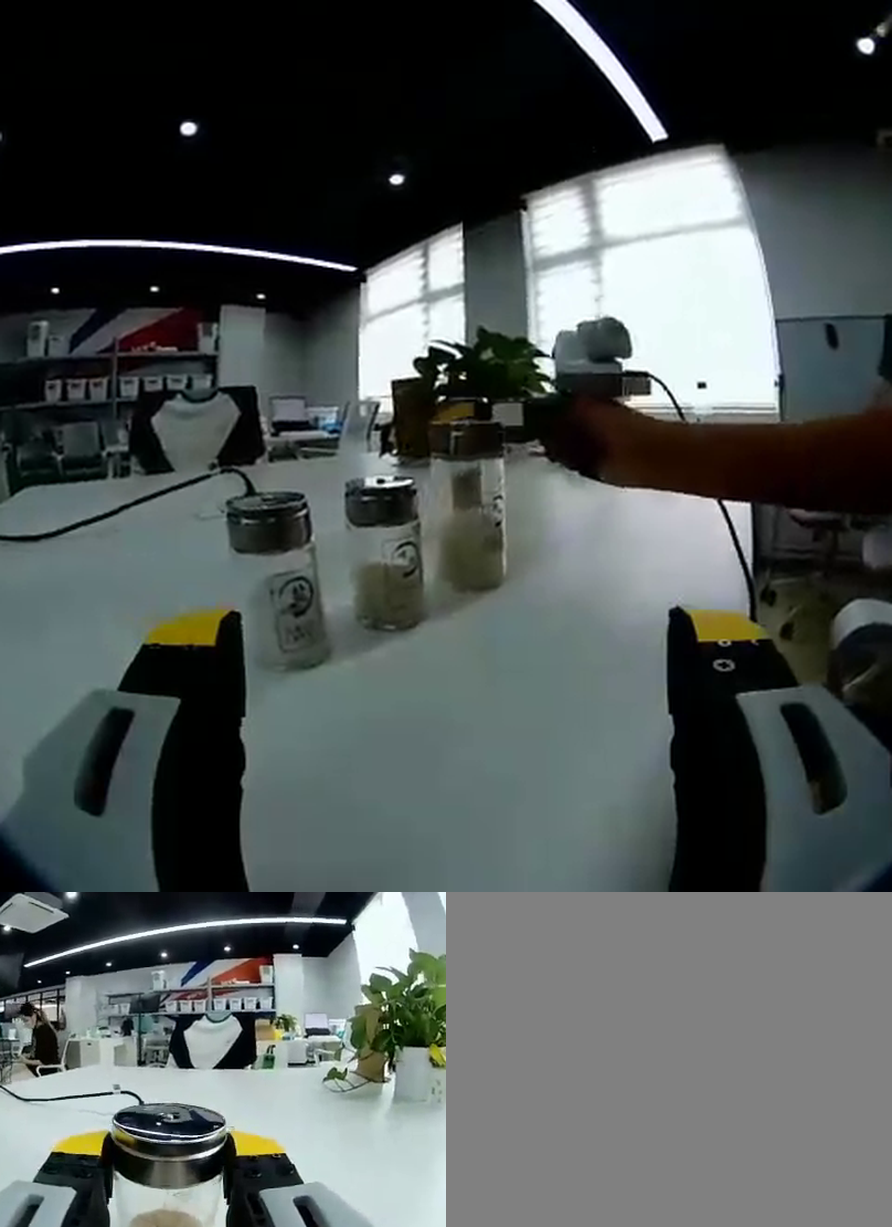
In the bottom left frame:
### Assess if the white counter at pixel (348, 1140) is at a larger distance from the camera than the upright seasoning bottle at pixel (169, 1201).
yes

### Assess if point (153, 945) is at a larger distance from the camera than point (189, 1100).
yes

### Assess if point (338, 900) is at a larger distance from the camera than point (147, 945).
no

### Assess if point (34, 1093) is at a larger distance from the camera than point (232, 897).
no

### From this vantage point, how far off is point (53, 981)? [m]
4.34m

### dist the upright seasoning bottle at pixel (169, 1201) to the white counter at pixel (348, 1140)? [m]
0.35m

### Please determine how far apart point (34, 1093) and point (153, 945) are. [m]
4.87m

